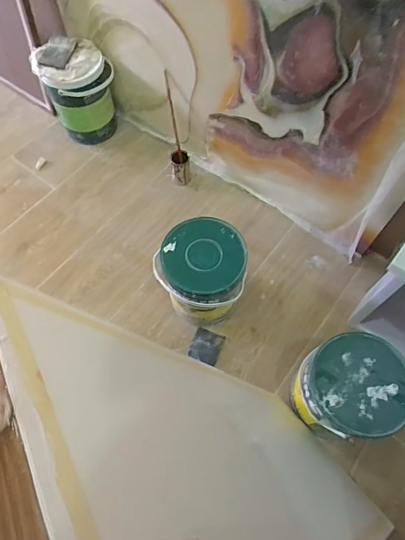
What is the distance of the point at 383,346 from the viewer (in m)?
0.627

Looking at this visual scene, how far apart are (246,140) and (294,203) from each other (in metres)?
0.197

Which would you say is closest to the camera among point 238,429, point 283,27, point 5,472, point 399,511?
point 5,472

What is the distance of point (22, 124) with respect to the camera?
1172 millimetres

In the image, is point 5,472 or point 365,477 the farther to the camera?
point 365,477

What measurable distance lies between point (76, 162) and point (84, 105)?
17.3 centimetres

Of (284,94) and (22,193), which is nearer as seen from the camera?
(284,94)

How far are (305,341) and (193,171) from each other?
22.66 inches

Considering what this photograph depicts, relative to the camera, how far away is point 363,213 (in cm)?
80.0

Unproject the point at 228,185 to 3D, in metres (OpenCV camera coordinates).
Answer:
(0.073, -0.240, 1.050)

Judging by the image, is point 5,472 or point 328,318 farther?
point 328,318

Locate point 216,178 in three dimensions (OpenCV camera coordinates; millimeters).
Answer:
(41, -265, 1063)

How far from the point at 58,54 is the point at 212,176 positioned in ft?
1.655

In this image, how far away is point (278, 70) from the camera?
0.686m

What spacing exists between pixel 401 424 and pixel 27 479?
582 mm

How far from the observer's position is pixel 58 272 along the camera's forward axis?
944 millimetres

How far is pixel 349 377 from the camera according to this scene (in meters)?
0.624

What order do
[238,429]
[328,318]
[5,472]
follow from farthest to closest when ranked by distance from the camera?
[328,318] → [238,429] → [5,472]

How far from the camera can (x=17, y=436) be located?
6.86 inches

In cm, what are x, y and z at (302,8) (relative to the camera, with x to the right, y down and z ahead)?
(15.8, -41.4, 58.3)

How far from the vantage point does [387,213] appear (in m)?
0.760

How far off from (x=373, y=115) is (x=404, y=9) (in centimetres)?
16.4

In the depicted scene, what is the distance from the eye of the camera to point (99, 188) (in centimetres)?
106.3
